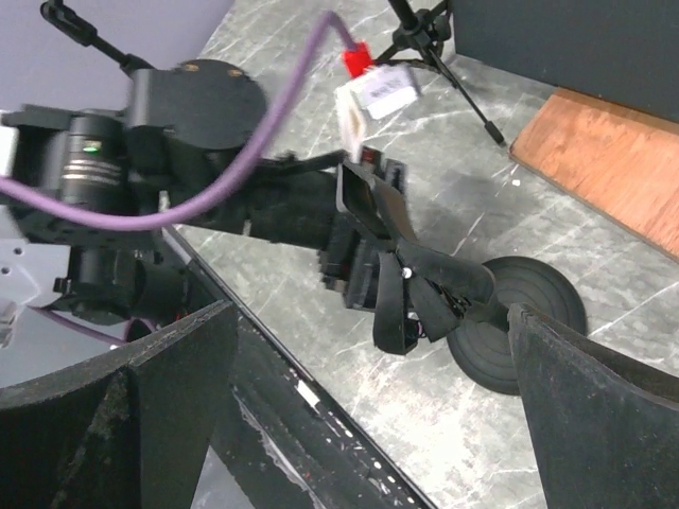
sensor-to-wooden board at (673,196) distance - 310 mm
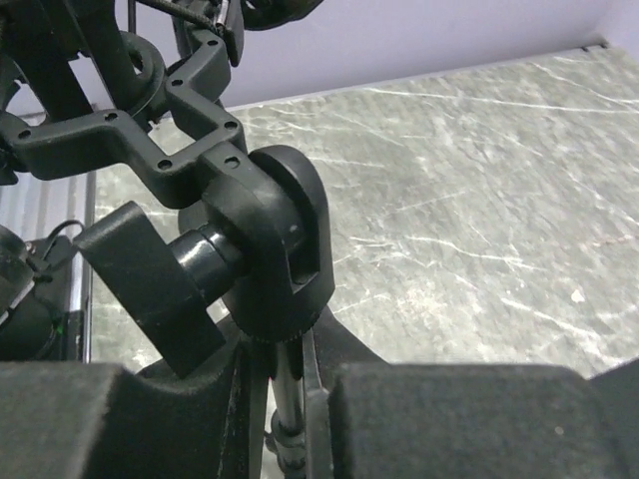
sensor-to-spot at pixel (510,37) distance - 611 mm
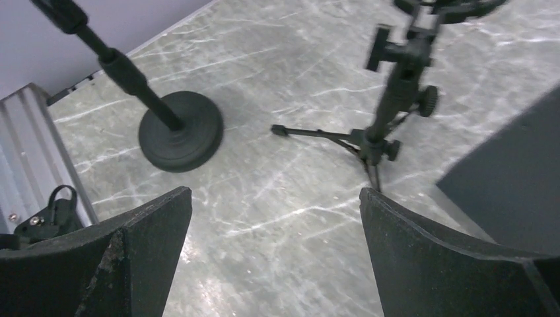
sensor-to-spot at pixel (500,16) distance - 389 mm
